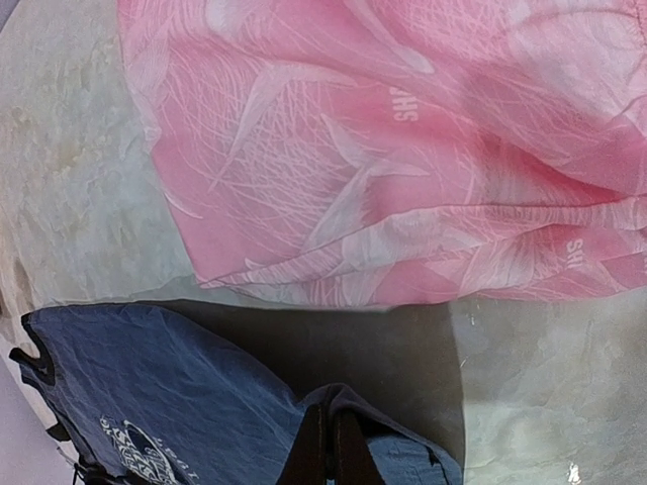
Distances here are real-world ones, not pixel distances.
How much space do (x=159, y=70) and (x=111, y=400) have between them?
1.090 feet

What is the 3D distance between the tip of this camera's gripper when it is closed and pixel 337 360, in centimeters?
8.1

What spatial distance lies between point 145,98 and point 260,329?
0.13 meters

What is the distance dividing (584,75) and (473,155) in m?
0.05

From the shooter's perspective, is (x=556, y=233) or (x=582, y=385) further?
(x=582, y=385)

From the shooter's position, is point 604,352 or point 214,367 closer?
point 604,352

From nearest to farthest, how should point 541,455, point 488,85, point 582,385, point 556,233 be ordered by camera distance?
1. point 488,85
2. point 556,233
3. point 582,385
4. point 541,455

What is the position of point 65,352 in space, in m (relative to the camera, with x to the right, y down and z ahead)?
(-0.291, 0.124, 0.296)

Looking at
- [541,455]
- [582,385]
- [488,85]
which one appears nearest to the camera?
[488,85]

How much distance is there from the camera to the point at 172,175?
0.456 feet

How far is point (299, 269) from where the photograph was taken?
0.438 feet

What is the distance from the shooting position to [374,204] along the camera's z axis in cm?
11.9

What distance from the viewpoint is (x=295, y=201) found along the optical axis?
0.405ft

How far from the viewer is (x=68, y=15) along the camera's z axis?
0.16 m

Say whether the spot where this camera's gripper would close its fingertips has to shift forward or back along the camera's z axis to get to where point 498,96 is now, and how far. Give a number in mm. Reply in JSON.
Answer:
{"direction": "back", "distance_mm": 17}

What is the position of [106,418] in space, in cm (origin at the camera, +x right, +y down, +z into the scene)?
(-26.5, 21.5, 32.1)

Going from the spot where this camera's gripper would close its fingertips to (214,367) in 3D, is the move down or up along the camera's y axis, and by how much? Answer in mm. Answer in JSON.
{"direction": "down", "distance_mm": 26}

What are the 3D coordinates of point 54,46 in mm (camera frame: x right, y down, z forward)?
(-205, -147, 175)

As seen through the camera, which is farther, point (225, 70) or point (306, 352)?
point (306, 352)

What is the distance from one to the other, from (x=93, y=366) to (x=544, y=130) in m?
0.39

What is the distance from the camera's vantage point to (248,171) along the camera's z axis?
0.418ft

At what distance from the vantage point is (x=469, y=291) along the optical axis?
12.3cm

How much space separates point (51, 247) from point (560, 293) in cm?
36.5

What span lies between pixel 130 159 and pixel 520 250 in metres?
0.20

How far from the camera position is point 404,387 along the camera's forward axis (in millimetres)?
166

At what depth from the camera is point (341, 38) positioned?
3.25 inches

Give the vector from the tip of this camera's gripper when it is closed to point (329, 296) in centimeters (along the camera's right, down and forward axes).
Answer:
(0.0, -3.0, 4.8)
